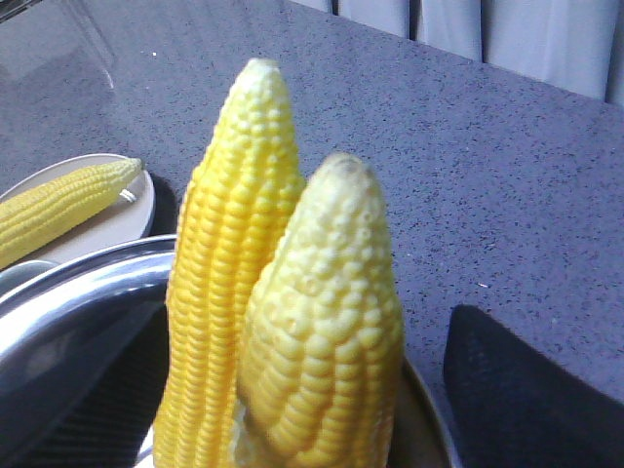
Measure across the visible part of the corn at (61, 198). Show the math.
Actual span ≈ 4.2 cm
Opposite edges: (52, 181), (75, 224)
Span in pixels = √((75 − 52)² + (224 − 181)²) = 49 px
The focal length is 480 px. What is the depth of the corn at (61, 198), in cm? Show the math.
Depth = focal length × actual span / span in pixels = 480 × 4.2 / 49 = 41.1 cm
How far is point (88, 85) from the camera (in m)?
0.642
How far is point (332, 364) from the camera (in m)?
0.105
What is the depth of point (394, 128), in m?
0.434
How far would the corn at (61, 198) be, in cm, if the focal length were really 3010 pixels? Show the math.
Depth = focal length × actual span / span in pixels = 3010 × 4.2 / 49 = 258.0 cm
